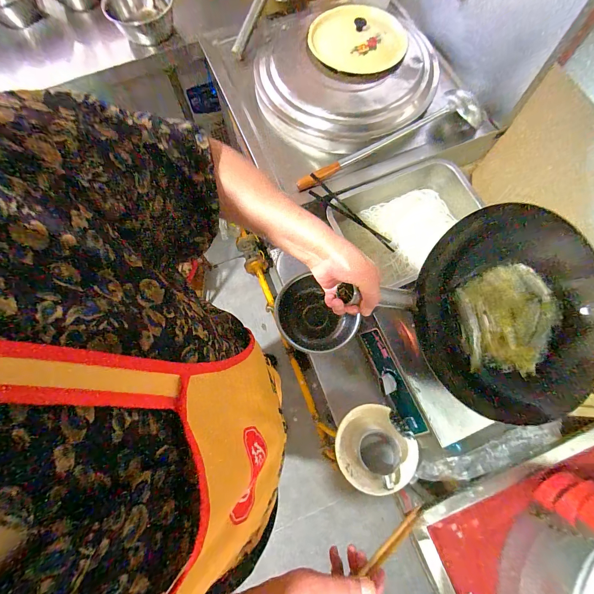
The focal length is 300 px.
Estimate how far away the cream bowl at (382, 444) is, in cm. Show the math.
Endpoints: (376, 404), (377, 496)
Actual size ≈ 20.1 cm
Size in pixels = √((377 - 376)² + (496 - 404)²) = 92 px
Depth = focal length · actual size / size in pixels = 300 · 20.1 / 92 = 65.5 cm
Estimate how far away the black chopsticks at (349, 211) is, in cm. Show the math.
Endpoints: (309, 175), (394, 250)
Actual size ≈ 28.1 cm
Size in pixels = √((394 - 309)² + (250 - 175)²) = 113 px
Depth = focal length · actual size / size in pixels = 300 · 28.1 / 113 = 74.6 cm
